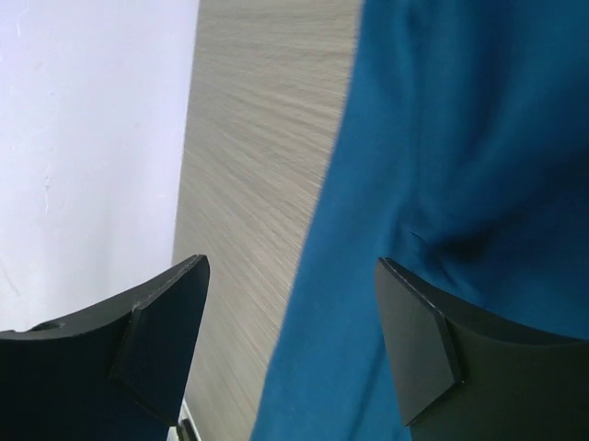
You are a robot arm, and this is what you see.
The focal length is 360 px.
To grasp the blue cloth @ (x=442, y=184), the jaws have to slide right.
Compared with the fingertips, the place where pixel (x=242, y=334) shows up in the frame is lower.
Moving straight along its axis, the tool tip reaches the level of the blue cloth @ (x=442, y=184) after 2 in.
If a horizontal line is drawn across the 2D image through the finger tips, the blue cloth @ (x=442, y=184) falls above it.
